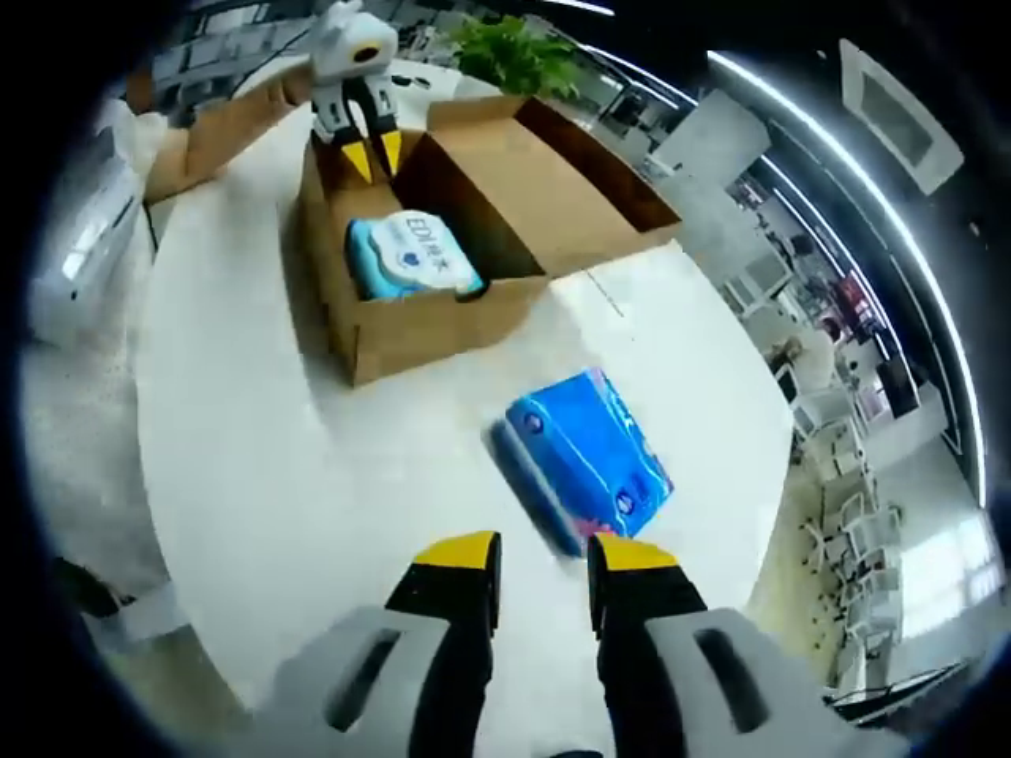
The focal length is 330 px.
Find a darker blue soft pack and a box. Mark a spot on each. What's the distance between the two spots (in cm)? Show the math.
Darker blue soft pack: at (585, 457), depth ≈ 22.7 cm
Box: at (419, 322), depth ≈ 20.8 cm
Difference across the image ≈ 14.5 cm
Depth difference = 22.7 - 20.8 = 1.9 cm
Total distance = sqrt(difference across the image^2 + depth difference^2) = sqrt(14.5^2 + 1.9^2) = 14.6 cm
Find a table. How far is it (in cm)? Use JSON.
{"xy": [286, 474], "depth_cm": 16.5}
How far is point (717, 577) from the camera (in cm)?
30.8
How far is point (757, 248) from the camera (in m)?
0.882
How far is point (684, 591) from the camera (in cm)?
6.7
